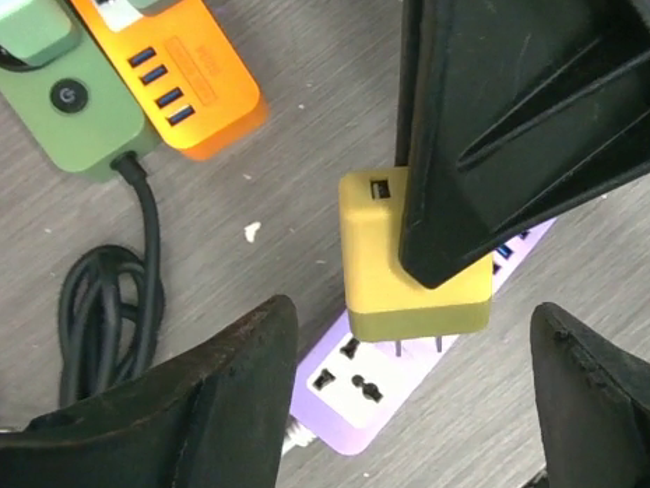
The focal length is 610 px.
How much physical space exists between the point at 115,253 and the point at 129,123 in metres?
0.061

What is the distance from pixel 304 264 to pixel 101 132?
0.360 ft

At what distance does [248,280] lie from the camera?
0.312 m

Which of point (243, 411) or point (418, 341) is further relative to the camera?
point (418, 341)

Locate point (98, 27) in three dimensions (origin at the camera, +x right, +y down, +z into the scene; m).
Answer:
(-0.099, -0.096, 0.286)

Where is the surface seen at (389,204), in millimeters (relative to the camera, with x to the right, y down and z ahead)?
(17, -10, 152)

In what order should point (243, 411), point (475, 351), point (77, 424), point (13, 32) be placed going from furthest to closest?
point (475, 351), point (13, 32), point (243, 411), point (77, 424)

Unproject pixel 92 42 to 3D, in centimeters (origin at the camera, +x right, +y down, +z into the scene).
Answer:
(-10.2, -9.0, 28.8)

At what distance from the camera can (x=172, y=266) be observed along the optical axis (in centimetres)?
31.4

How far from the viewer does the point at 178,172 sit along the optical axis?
1.031 ft

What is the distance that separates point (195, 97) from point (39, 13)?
6.5 centimetres

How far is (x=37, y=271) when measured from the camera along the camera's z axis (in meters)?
0.316

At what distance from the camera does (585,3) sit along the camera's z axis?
111 mm

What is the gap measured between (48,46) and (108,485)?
248 millimetres

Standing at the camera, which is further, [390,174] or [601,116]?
[390,174]

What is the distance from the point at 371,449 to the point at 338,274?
91 millimetres

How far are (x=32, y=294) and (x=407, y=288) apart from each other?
22.5 centimetres

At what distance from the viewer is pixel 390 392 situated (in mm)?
278

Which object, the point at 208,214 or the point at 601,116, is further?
the point at 208,214

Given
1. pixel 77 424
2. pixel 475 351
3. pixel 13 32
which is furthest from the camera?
pixel 475 351

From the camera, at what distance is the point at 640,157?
0.390 feet

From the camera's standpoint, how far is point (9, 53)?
0.286m

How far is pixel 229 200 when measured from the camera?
313 millimetres
